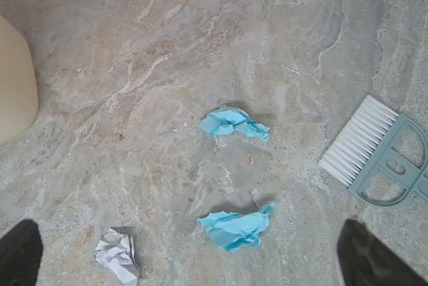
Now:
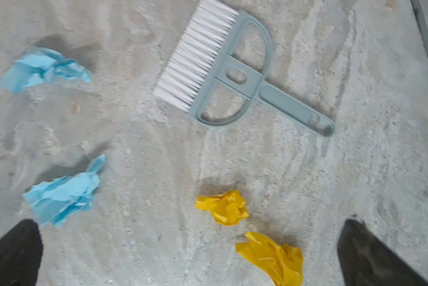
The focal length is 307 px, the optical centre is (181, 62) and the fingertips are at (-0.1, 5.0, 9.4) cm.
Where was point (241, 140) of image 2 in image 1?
[398, 225]
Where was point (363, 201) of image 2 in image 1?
out of view
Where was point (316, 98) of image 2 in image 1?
out of view
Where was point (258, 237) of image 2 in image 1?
out of view
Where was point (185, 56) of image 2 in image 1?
[349, 139]
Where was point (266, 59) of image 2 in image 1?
[424, 159]
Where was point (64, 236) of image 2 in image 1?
[226, 267]
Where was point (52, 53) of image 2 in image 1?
[242, 113]
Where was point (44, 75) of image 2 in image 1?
[235, 128]
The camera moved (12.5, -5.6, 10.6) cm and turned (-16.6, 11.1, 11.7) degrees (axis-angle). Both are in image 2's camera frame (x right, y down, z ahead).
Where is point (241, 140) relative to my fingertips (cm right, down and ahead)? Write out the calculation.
Match in image 1: (398, 225)
Lens distortion: small
With the camera's turn undone = (398, 225) rotated by (16.6, -11.1, -11.7) degrees = (321, 81)
Shift in x = 321 - 241 = 80 px
Pixels from centre = 321 - 181 = 140 px
Depth = (focal length * move right - pixels from centre * move ahead) / shift = (307 * 12.5 - 140 * 10.6) / 80 = (3837.5 - 1484) / 80 = 2353.5 / 80 = 29.4 cm
Right of the camera ≈ 5.8 cm
Down from the camera ≈ 6.9 cm
Offset = (right, down, depth) - fingertips = (5.8, 6.9, 29.4) - (-0.1, 5.0, 9.4) = (5.9, 1.9, 20.0) cm
Between the fingers? no
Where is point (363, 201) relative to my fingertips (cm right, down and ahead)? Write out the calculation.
Match in image 1: out of view, so can't triangulate
Depth by eye ≈ 27.9 cm
Right of the camera ≈ 16.6 cm
Down from the camera ≈ 11.7 cm
Offset = (right, down, depth) - fingertips = (16.6, 11.7, 27.9) - (-0.1, 5.0, 9.4) = (16.7, 6.7, 18.5) cm
Between the fingers? no
